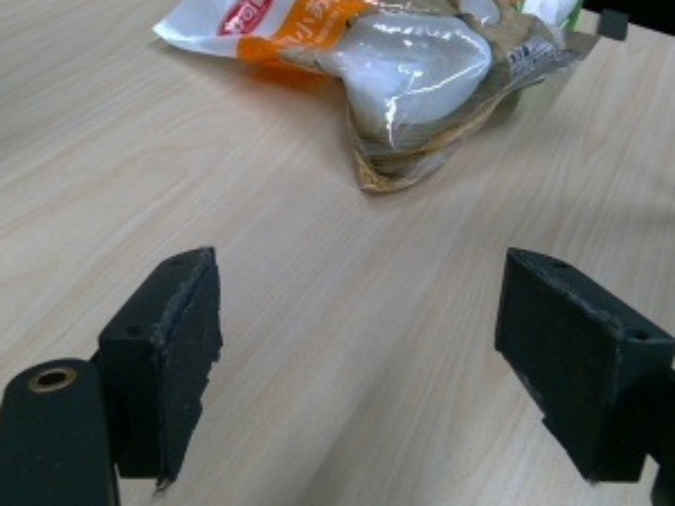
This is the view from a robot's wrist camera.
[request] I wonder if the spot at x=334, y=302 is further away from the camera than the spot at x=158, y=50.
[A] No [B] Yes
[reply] [A] No
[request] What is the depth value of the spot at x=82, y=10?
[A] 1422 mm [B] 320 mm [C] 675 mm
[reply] [B] 320 mm
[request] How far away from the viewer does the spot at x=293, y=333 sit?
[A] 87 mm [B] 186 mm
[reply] [B] 186 mm
